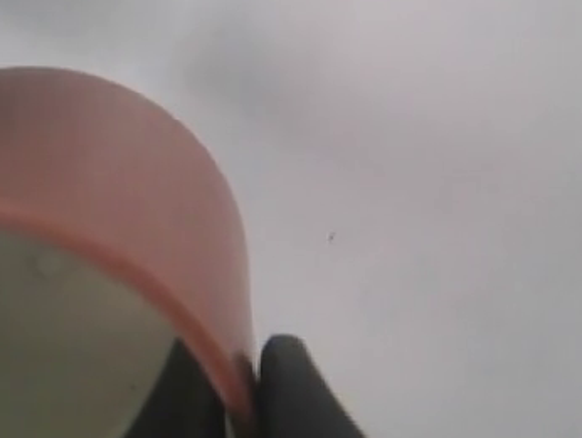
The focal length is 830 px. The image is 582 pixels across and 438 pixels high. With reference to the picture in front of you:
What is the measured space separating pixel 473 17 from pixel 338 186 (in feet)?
0.189

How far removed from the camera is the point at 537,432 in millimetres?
237

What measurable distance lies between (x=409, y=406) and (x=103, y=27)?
13.5 centimetres

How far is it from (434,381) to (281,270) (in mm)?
53

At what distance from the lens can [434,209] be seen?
0.232 metres

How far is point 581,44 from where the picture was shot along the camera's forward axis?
23.1 centimetres

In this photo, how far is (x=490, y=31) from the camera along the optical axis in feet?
0.754

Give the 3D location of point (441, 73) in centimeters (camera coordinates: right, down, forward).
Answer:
(4.1, -4.0, 23.0)

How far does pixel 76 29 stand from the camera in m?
0.225

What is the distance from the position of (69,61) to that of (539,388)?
158 millimetres

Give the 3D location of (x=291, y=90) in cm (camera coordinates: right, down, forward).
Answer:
(0.0, -3.5, 22.8)

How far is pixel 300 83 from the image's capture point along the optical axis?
8.99 inches

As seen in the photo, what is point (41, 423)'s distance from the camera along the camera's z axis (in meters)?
0.156

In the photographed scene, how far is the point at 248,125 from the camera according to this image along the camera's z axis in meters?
0.229

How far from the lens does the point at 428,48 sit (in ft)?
0.752

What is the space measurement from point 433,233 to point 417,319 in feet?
0.080

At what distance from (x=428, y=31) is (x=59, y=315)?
127mm

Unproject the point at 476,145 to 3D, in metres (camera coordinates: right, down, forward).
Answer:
(0.050, -0.020, 0.232)
